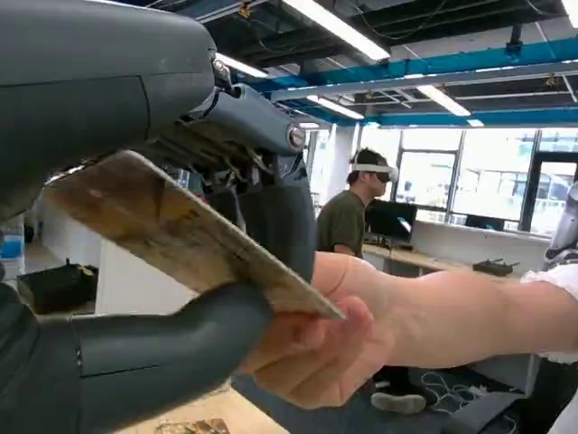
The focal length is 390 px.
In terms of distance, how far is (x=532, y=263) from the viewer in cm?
199.0

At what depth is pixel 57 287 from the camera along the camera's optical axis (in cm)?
75.4

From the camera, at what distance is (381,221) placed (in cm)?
244.0

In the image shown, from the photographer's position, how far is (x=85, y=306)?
0.794 m

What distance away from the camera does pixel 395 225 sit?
2.412m

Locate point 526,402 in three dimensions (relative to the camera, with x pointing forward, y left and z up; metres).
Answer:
(0.757, -0.456, -0.358)

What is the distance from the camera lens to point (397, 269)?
2.257 metres

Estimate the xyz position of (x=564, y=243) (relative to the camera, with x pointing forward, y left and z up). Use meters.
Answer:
(1.397, -0.967, -0.094)

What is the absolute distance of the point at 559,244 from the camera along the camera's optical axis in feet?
4.607

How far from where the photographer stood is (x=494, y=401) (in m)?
0.732

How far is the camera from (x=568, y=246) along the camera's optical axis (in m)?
1.393
